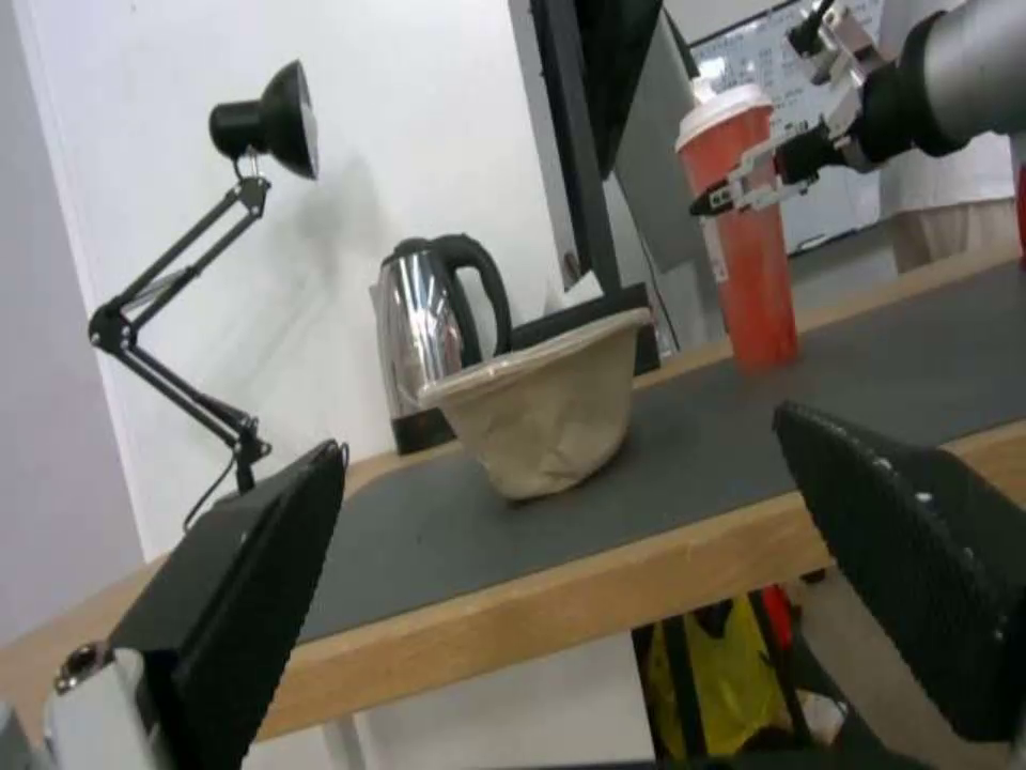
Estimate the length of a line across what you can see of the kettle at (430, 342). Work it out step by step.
Real size ≈ 20.3 cm
Edges: (378, 350), (510, 331)
Size in pixels = √((510 - 378)² + (350 - 331)²) = 133 px
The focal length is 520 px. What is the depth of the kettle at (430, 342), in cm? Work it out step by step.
Depth = focal length × real size / size in pixels = 520 × 20.3 / 133 = 79.4 cm
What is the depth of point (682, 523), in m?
0.256
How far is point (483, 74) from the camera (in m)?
0.869
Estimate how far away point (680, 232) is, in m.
1.966
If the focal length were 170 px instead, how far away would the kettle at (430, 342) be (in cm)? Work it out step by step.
Depth = focal length × real size / size in pixels = 170 × 20.3 / 133 = 25.9 cm
